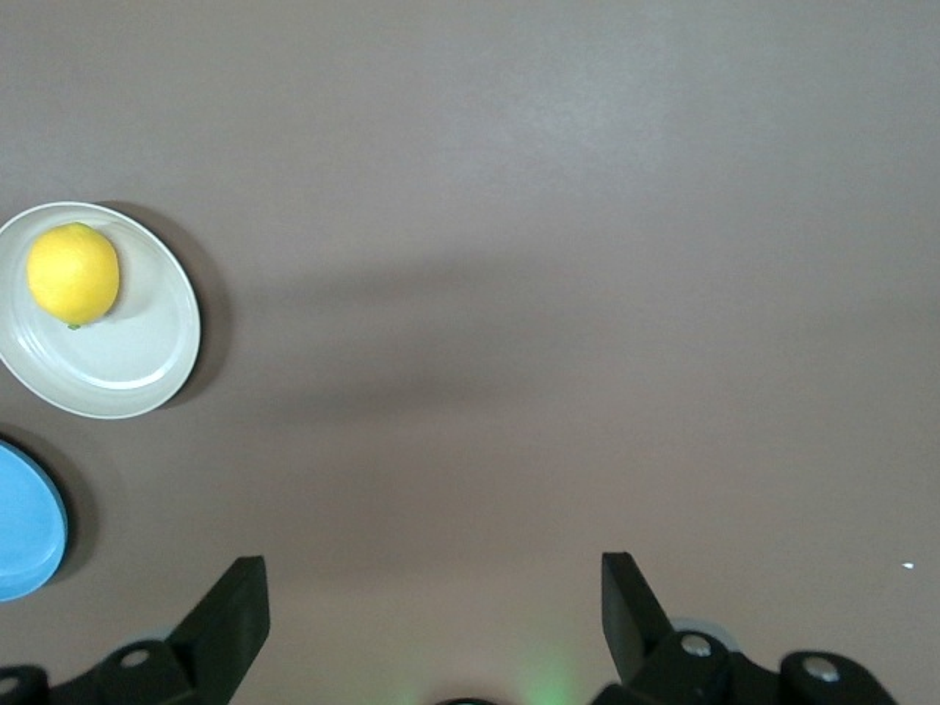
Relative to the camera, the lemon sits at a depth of 45.6 cm.
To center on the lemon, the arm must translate left.
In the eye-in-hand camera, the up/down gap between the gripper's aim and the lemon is 9.0 cm up.
